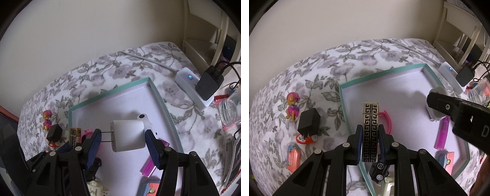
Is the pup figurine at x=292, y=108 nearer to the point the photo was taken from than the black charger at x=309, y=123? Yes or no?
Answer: no
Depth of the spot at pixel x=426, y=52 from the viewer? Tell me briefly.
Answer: Close to 26.9 centimetres.
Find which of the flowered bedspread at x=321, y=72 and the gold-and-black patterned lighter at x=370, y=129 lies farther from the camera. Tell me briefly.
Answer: Probably the flowered bedspread.
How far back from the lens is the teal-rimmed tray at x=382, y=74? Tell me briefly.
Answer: 19.5 centimetres.
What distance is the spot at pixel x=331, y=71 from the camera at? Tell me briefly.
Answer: About 23.8 centimetres from the camera.
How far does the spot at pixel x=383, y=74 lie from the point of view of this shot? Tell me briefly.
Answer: About 19.6 centimetres.
